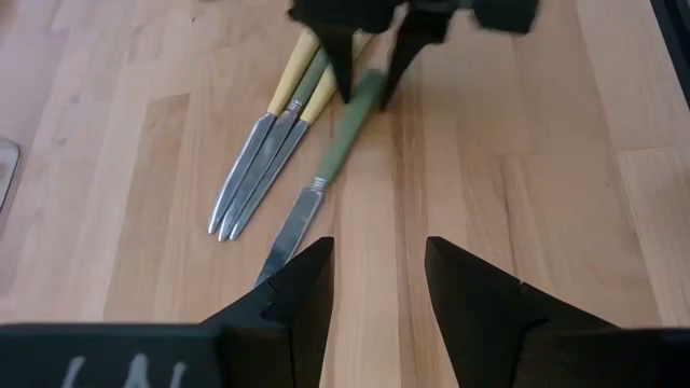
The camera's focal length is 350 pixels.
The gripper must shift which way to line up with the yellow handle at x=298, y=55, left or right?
Left.
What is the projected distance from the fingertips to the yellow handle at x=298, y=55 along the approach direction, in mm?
235 mm.
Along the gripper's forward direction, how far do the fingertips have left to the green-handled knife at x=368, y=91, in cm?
19.0 cm.
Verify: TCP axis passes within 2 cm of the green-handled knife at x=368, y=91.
No.
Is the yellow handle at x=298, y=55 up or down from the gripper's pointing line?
Up.
